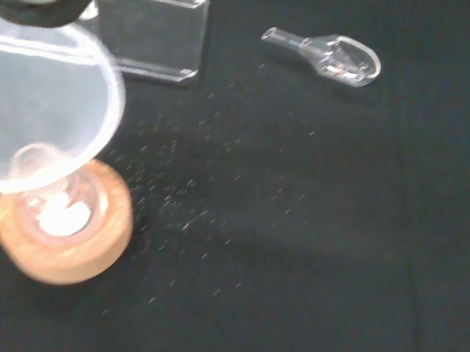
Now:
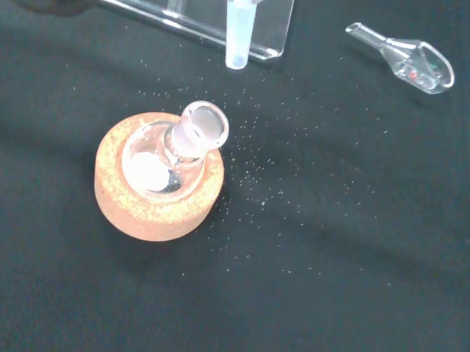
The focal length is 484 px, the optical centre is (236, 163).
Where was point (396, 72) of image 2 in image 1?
[319, 71]
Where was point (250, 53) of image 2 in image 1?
[164, 77]
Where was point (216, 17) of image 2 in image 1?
[128, 47]
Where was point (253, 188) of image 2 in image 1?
[174, 213]
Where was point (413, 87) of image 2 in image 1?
[339, 82]
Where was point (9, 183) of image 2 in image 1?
out of view
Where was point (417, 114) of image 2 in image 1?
[344, 110]
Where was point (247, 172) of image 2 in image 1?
[167, 197]
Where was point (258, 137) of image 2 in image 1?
[177, 160]
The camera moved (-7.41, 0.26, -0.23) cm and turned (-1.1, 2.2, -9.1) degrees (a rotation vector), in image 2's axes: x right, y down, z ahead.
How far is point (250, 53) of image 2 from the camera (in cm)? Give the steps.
Match in image 1: (164, 77)
Lens distortion: small
With the camera's turn undone = (164, 77) rotated by (1.1, -2.2, 9.1) degrees = (160, 55)
Parallax in x = 160 - 250 = -90 px
Pixels from centre = 160 - 236 = -76 px
Depth = (focal length * move right - pixels from centre * move ahead) / parallax = (484 * (-7.41) - (-76) * (-0.23)) / (-90) = (-3586.44 - 17.48) / (-90) = -3603.92 / (-90) = 40.0 cm
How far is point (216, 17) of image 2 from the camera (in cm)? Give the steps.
Match in image 1: (128, 47)
Lens distortion: small
With the camera's turn undone = (128, 47) rotated by (1.1, -2.2, 9.1) degrees = (129, 19)
Parallax in x = 129 - 216 = -87 px
Pixels from centre = 129 - 236 = -107 px
Depth = (focal length * move right - pixels from centre * move ahead) / parallax = (484 * (-7.41) - (-107) * (-0.23)) / (-87) = (-3586.44 - 24.61) / (-87) = -3611.05 / (-87) = 41.5 cm
